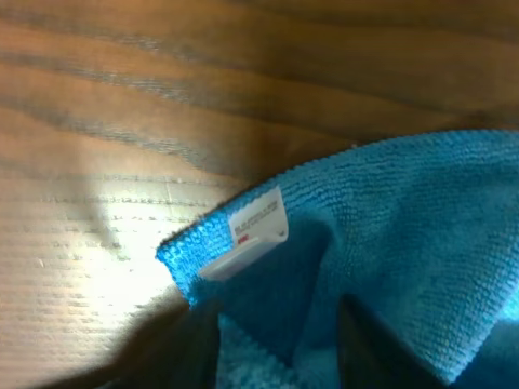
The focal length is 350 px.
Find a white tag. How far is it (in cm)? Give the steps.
Position in the image: (257, 223)
Edges: (230, 217), (257, 258)
Apparent size = √((257 − 230)² + (258 − 217)²) = 49 px
True size ≈ 1.6 cm
Distance = focal length × true size ÷ apparent size = 350 × 1.6 ÷ 49 = 11.4 cm
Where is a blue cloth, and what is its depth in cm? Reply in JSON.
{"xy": [442, 228], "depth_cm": 10.3}
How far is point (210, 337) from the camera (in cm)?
8.1
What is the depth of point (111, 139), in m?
0.11
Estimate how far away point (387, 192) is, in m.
0.11
